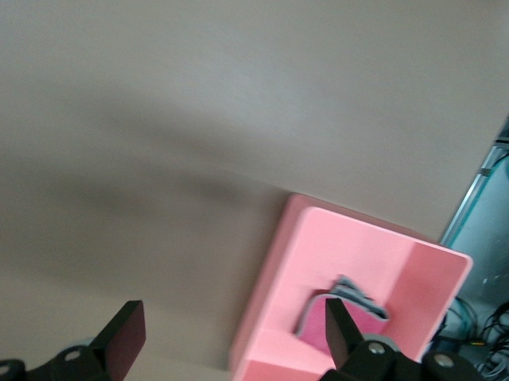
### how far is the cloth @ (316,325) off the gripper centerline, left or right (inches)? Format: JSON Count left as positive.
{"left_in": -4.4}

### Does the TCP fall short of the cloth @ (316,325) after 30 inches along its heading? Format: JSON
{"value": false}

